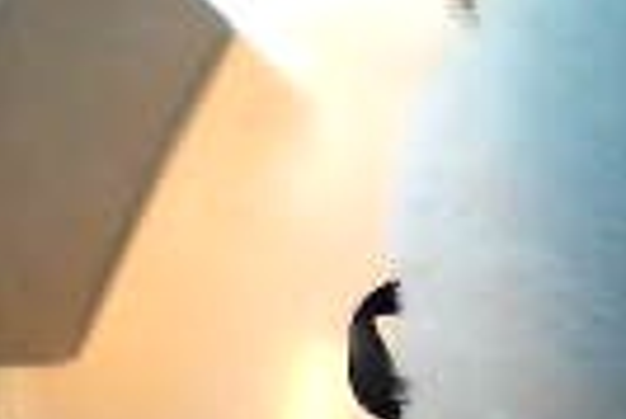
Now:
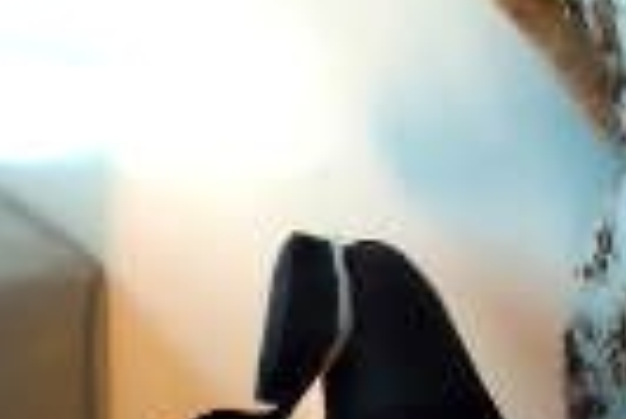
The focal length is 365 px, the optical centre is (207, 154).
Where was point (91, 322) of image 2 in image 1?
[203, 57]
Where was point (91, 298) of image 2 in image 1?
[209, 45]
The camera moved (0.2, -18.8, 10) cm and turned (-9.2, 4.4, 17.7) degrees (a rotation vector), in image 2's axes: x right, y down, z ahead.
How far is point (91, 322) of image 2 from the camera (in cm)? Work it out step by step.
Match in image 1: (203, 57)
Lens distortion: too large to triangulate
Depth by eye ≈ 15.6 cm
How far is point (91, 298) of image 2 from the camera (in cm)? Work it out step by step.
Match in image 1: (209, 45)
Lens distortion: too large to triangulate
Depth by eye ≈ 15.7 cm
